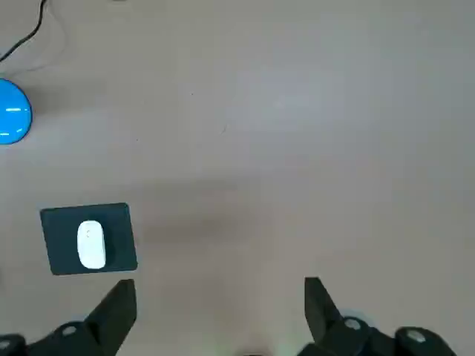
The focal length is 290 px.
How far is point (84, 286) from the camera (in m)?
0.684
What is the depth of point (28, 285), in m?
0.685
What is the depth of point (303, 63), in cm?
58.6
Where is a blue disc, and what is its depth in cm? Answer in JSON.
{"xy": [15, 107], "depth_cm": 59.7}
